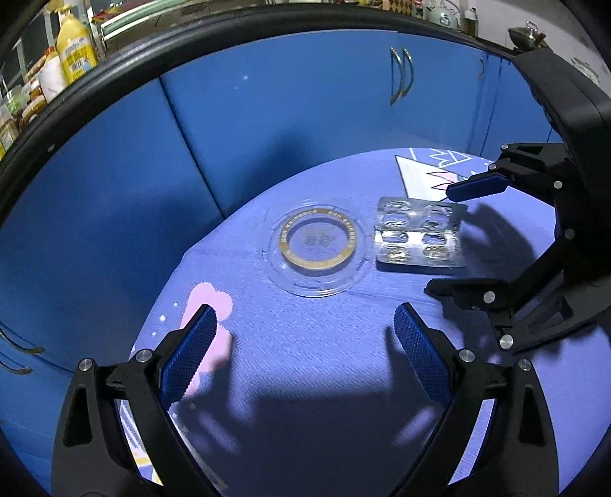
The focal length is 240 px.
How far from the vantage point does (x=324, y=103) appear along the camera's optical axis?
0.875 ft

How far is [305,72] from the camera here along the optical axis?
8.65 inches

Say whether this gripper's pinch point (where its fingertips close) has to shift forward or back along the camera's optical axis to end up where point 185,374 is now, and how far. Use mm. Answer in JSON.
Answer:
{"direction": "back", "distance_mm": 55}

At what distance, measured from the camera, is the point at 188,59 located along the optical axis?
5.49 inches

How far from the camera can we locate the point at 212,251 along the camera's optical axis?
186 mm

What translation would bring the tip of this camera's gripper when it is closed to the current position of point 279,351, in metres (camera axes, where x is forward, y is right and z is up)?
(0.003, -0.015, -0.030)

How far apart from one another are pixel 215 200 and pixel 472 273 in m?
0.27

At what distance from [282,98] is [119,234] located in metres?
0.23

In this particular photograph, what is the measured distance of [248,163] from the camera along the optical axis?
0.833 feet

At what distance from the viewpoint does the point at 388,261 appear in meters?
0.16

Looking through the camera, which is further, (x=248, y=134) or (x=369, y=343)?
(x=248, y=134)

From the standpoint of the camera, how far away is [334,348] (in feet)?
0.43

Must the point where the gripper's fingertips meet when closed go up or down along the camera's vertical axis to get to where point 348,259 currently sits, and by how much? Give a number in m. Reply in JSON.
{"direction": "up", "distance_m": 0.025}

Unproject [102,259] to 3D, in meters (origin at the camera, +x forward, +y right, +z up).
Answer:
(0.180, -0.213, -0.014)

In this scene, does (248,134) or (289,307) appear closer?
(289,307)

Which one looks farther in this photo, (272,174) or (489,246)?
(272,174)

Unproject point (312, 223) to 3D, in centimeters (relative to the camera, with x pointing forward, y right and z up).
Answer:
(18.7, 0.6, 1.8)

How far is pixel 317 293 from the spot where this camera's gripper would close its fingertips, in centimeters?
2.5

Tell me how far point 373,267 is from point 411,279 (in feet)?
0.09

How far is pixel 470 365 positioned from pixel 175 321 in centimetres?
17.9

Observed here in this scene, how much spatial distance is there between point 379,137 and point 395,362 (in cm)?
39.3

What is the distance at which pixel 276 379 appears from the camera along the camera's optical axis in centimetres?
12.3

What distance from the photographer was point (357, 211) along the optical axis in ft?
0.64

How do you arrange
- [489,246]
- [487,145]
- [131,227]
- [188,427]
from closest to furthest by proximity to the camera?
[188,427]
[489,246]
[131,227]
[487,145]

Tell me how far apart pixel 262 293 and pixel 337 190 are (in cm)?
11.6

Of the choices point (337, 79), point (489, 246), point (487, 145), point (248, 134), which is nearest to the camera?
point (489, 246)

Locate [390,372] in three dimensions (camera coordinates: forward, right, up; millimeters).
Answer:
(117, 50, -74)
